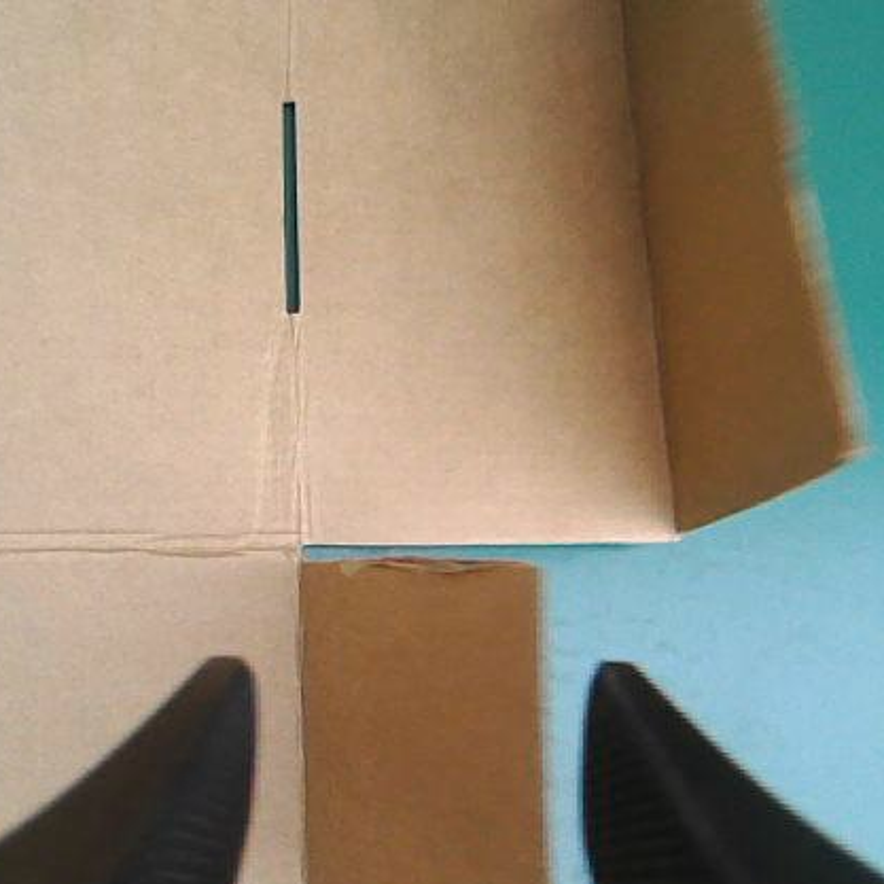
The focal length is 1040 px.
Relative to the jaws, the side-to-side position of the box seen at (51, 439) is 8.5cm to the left.
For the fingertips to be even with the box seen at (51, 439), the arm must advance 12.7cm.
